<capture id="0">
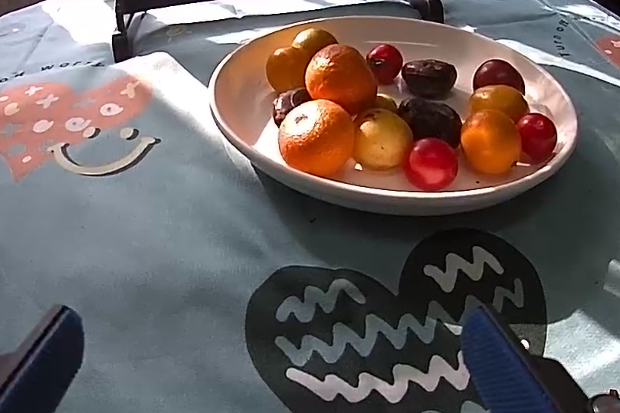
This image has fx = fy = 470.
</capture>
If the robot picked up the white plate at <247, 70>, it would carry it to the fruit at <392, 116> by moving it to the right in the frame.
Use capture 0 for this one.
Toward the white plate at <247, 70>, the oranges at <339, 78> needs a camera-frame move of 0.058 meters to the left, 0.024 meters up and 0.086 meters forward.
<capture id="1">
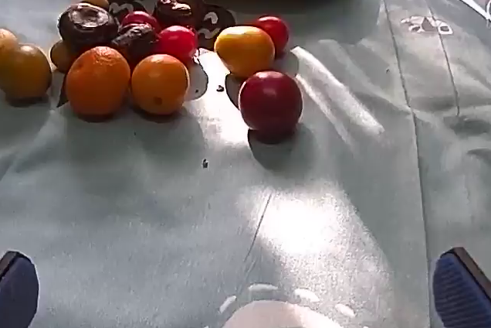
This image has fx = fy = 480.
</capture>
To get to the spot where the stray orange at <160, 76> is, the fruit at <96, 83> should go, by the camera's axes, 0.038 meters to the right, 0.005 meters up and 0.011 meters forward.
